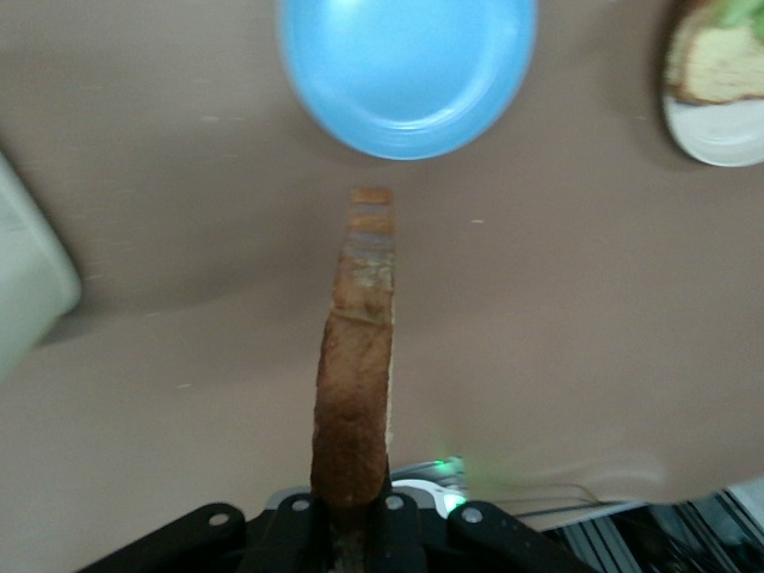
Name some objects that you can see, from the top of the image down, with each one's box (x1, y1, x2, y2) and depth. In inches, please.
1. blue plate: [278, 0, 536, 160]; 15.6 in
2. bread slice with lettuce: [666, 0, 764, 104]; 15.4 in
3. white plate: [664, 94, 764, 167]; 18.2 in
4. white plastic container: [0, 154, 80, 378]; 15.0 in

